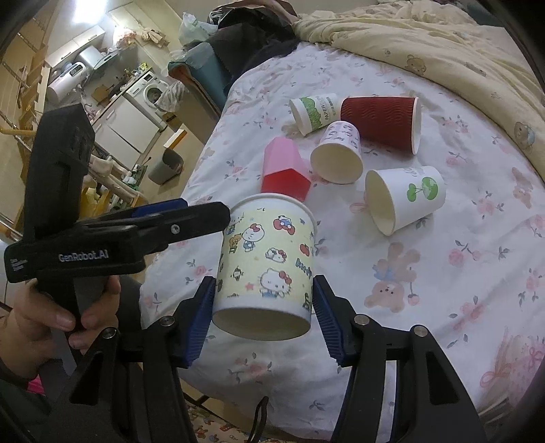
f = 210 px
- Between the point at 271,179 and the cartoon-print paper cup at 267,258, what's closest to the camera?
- The cartoon-print paper cup at 267,258.
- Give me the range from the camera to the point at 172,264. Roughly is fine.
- Roughly 31cm.
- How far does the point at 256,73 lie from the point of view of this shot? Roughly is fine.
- Roughly 55cm.
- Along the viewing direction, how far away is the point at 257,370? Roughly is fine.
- Roughly 19cm.
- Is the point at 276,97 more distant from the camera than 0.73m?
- No.
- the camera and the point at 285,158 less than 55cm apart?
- Yes.
